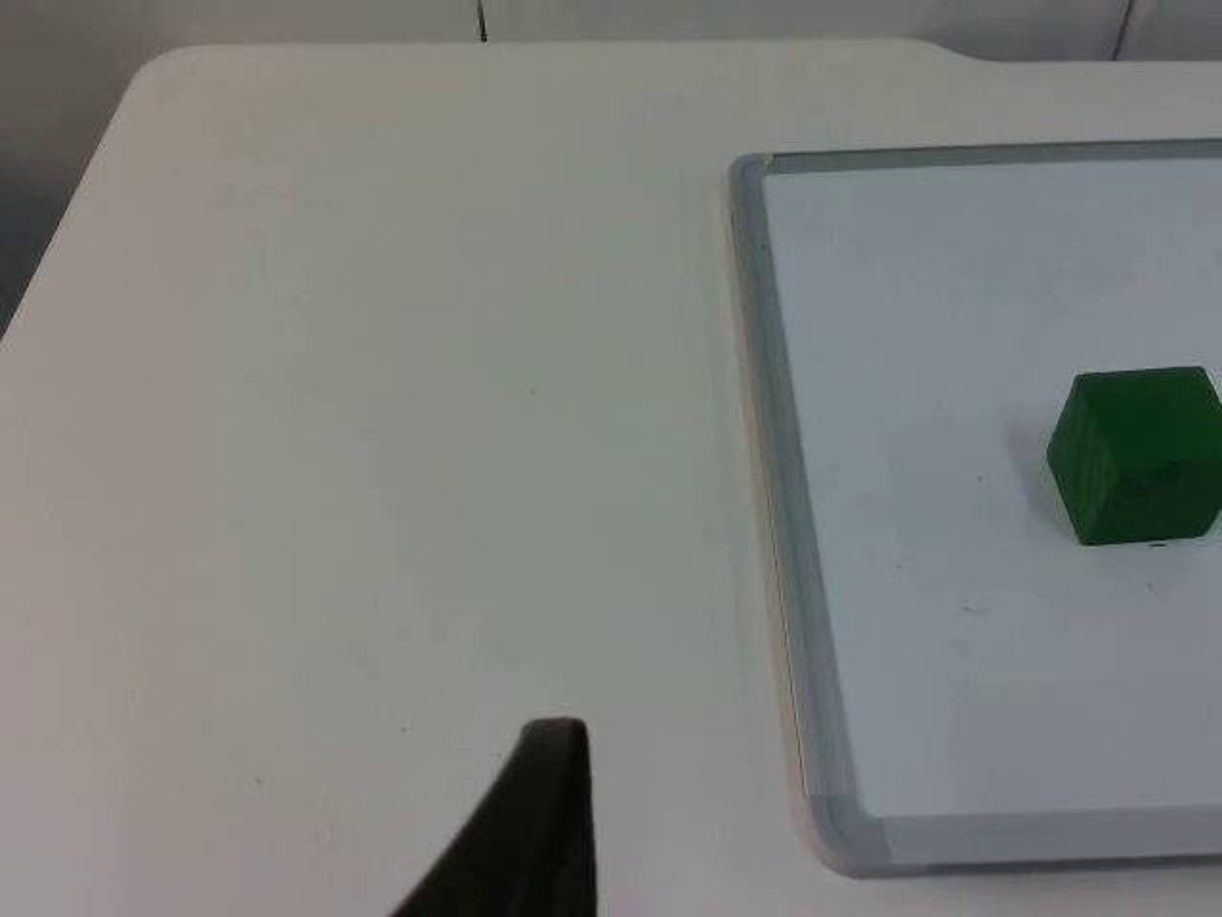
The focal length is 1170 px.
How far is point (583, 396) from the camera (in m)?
0.522
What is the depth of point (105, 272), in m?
0.579
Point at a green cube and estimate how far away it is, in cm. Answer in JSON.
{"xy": [1138, 455], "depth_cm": 42.4}
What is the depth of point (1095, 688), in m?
0.424
